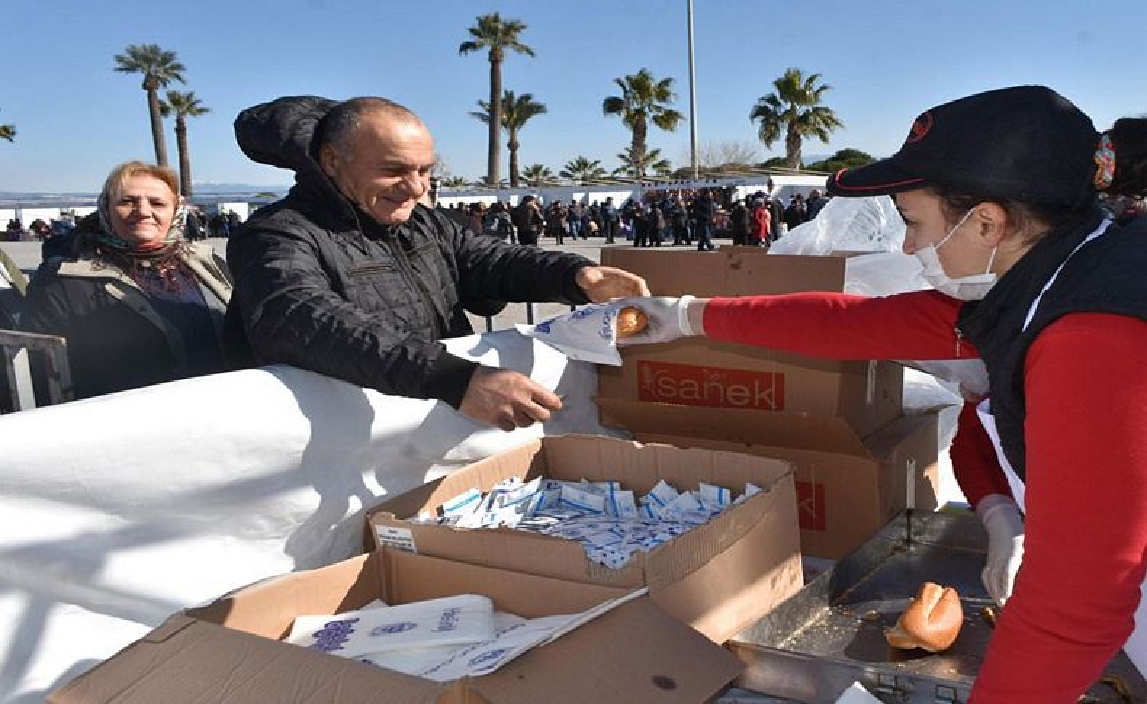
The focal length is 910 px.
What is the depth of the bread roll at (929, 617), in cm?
197.9
